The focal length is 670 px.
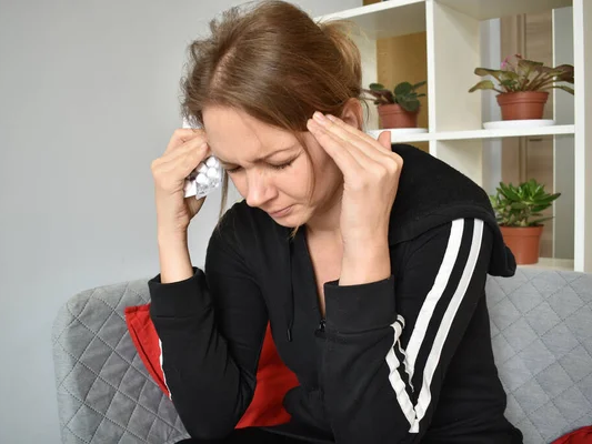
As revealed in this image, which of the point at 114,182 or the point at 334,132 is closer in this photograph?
the point at 334,132

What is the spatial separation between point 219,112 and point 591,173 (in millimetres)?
1111

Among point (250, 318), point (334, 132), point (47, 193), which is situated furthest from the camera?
point (47, 193)

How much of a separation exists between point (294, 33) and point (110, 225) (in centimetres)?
89

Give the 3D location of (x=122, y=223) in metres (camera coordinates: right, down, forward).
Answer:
(-0.45, 0.00, 1.72)

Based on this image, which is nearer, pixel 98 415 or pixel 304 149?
pixel 304 149

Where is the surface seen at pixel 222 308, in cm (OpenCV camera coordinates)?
(-14, 16, 125)

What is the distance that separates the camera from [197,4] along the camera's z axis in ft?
6.34

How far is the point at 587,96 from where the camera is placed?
65.7 inches

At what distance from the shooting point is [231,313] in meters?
1.25

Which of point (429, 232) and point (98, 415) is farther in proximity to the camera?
point (98, 415)

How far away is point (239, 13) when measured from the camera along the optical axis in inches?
42.9

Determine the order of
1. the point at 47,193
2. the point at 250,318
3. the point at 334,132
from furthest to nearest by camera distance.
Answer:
the point at 47,193
the point at 250,318
the point at 334,132

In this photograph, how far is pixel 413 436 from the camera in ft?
3.21

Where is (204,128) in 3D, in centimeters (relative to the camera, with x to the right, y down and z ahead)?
(-15, -15, 107)

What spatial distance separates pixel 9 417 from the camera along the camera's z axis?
146 cm

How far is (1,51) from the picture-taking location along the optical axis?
1.43 m

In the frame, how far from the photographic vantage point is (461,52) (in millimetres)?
2087

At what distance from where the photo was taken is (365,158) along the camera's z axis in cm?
96

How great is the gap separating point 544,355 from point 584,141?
1.86 ft

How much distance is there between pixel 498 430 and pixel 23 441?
1037 mm

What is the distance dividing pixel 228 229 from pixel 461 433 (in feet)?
1.81

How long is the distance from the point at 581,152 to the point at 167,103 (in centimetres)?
108
